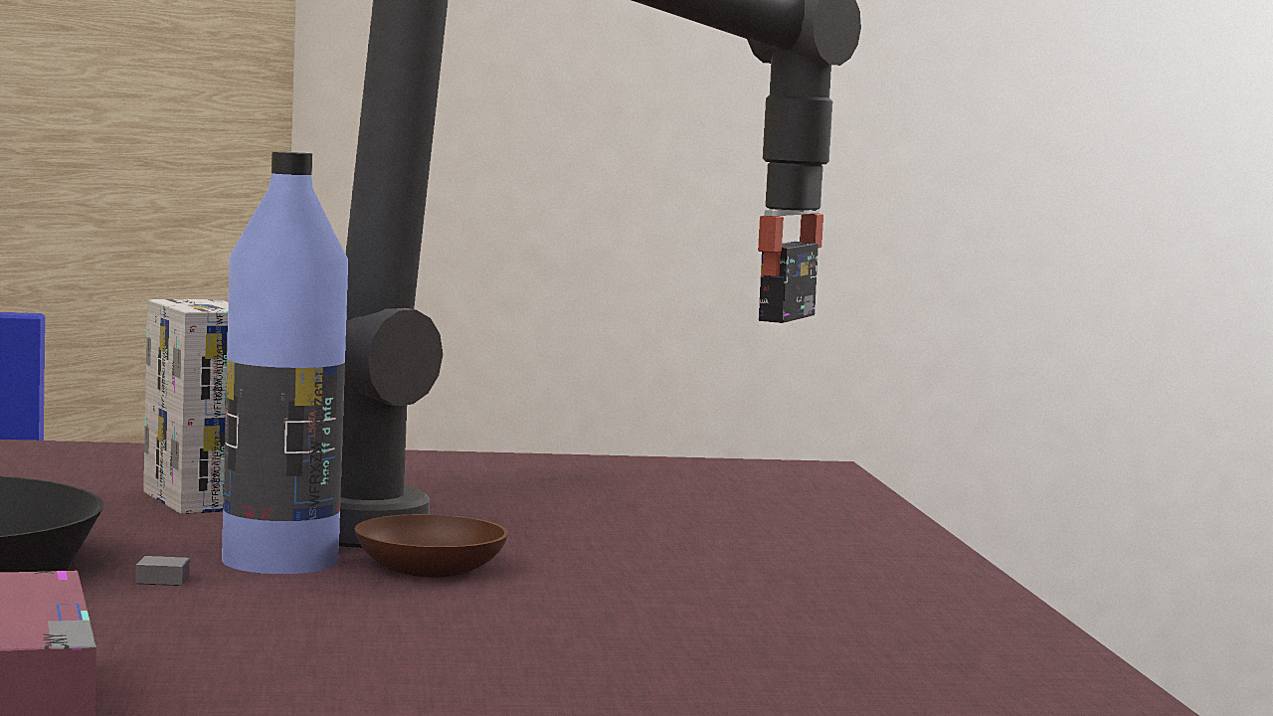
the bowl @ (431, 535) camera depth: 155 centimeters.
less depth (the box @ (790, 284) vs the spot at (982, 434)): The box @ (790, 284).
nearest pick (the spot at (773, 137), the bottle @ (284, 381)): The bottle @ (284, 381).
